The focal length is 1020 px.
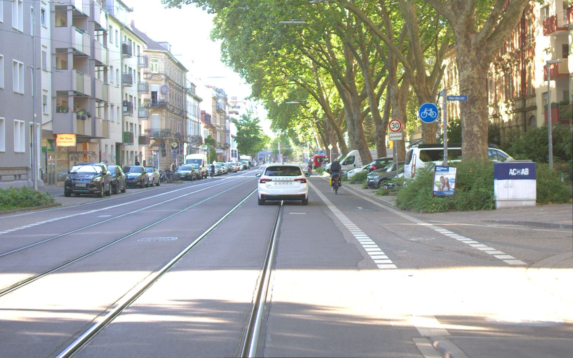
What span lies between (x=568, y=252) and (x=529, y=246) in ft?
3.43

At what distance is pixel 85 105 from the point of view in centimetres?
6714

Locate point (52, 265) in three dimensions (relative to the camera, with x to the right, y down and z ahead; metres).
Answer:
(-3.48, 1.33, 15.30)

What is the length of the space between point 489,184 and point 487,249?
1361 cm

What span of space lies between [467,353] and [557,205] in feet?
75.8

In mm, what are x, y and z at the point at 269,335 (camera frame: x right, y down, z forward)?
(-136, 1386, 8913)

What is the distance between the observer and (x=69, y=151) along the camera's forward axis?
228 ft

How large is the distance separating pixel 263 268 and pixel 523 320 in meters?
5.01

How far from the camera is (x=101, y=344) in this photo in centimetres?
852

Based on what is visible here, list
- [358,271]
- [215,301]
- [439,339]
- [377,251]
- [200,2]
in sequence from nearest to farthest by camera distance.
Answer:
1. [439,339]
2. [215,301]
3. [358,271]
4. [377,251]
5. [200,2]

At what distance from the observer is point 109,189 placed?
162ft

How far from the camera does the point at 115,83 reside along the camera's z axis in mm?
79699

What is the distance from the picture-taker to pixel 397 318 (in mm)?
10018

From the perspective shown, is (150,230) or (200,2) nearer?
(150,230)

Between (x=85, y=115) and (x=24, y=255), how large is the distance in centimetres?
5100

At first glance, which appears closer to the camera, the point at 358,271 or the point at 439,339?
the point at 439,339

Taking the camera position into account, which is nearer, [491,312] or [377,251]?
[491,312]

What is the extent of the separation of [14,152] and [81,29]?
1438 cm

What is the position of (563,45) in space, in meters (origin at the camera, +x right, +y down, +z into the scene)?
(17.37, -8.08, 63.78)

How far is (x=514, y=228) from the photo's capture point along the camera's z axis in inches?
919

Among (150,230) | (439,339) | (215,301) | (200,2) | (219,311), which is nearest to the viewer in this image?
(439,339)

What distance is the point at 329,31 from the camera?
6405 cm

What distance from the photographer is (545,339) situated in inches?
357
